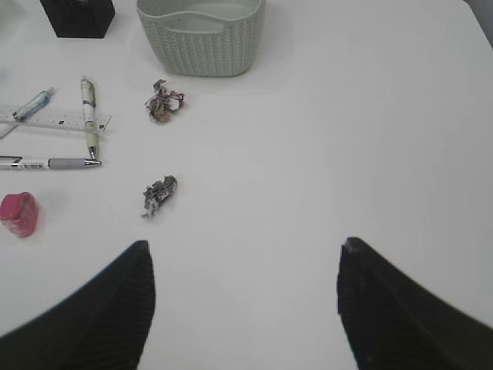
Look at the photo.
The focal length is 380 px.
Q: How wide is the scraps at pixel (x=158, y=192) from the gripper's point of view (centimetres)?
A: approximately 2.4 cm
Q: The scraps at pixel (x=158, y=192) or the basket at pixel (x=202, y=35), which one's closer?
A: the scraps
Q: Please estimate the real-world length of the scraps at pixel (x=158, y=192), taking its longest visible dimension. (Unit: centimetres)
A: approximately 4.6 cm
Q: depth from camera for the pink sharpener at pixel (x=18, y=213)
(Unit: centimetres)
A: approximately 36.0 cm
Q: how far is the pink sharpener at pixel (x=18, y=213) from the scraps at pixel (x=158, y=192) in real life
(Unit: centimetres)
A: approximately 13.0 cm
